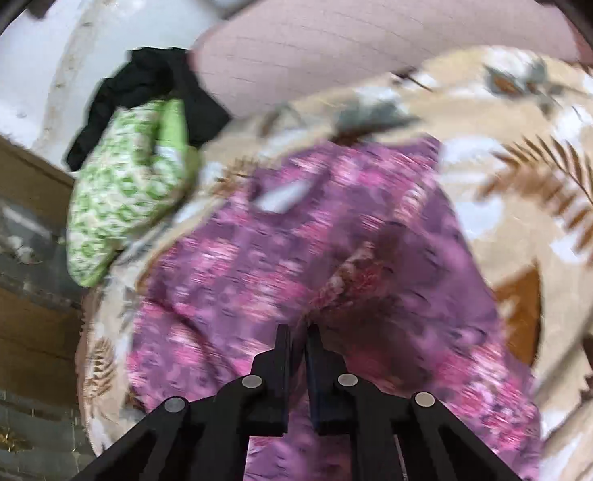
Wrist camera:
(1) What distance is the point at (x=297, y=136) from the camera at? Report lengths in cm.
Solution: Roughly 32.2 cm from the viewpoint.
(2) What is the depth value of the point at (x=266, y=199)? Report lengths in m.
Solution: Looks like 0.235 m.
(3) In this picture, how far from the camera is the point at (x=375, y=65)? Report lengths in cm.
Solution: The camera is 24.7 cm from the point at (x=375, y=65).
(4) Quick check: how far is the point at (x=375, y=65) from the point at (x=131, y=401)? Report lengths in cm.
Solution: ~60.7 cm
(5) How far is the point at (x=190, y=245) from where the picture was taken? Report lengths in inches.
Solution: Roughly 11.3 in from the viewpoint.
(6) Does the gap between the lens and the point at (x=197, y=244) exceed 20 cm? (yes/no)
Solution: Yes
